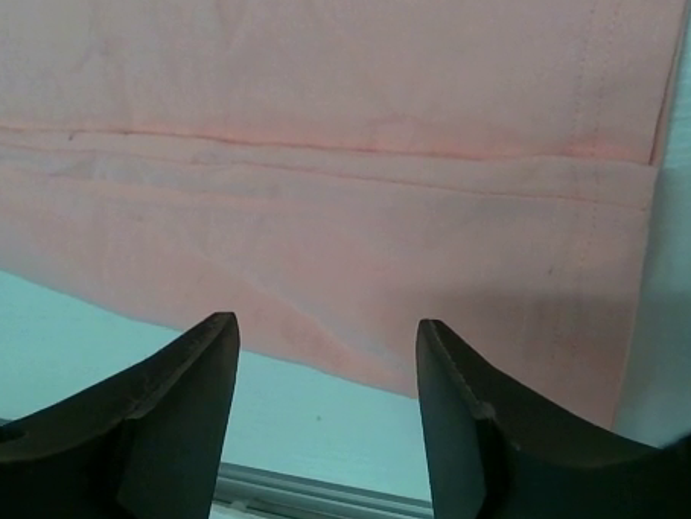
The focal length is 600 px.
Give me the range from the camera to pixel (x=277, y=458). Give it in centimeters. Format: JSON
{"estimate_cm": 32.7}
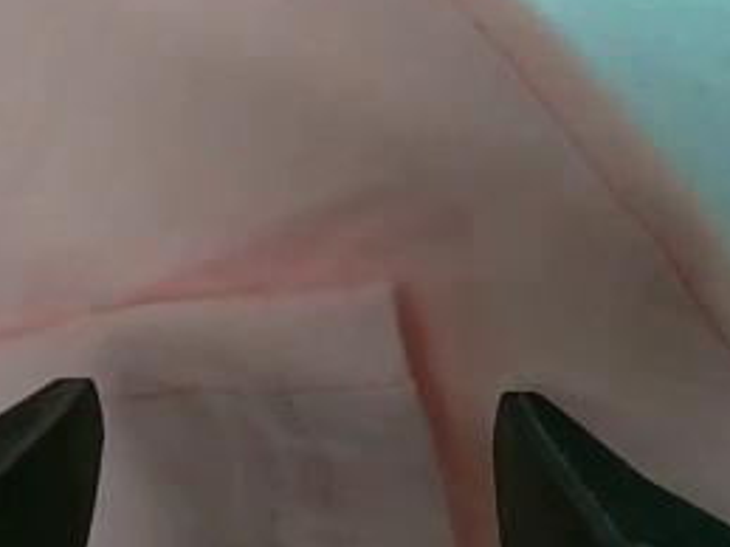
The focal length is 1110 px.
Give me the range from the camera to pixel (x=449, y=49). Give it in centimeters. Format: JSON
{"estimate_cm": 15.2}
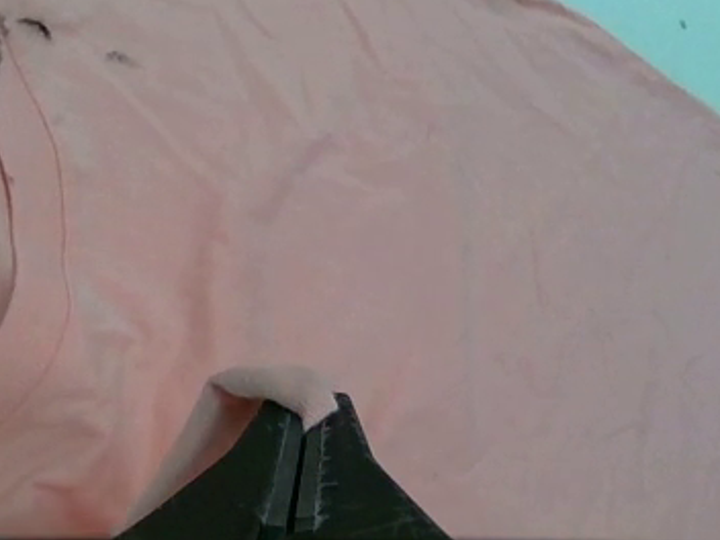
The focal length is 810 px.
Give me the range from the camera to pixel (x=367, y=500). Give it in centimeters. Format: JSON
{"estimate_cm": 9.1}
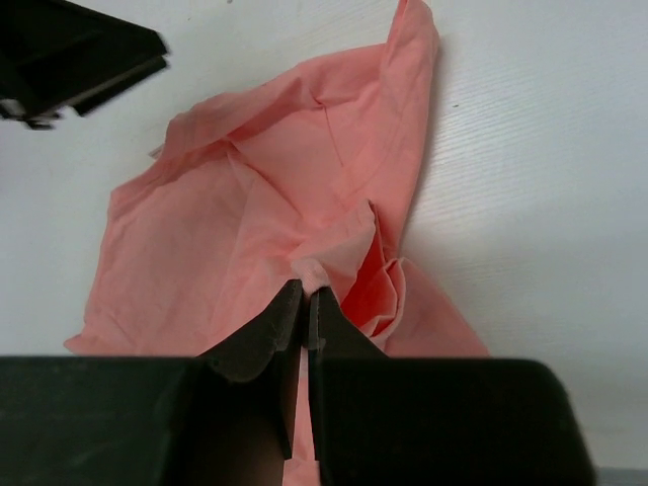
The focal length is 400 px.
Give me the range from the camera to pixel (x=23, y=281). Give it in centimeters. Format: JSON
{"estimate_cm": 58.5}
